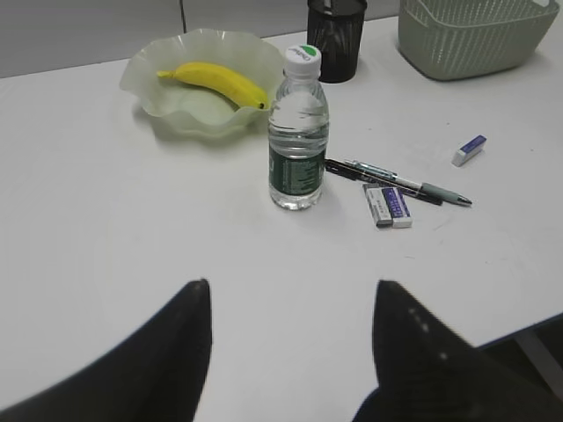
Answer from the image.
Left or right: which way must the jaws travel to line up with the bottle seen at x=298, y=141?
right
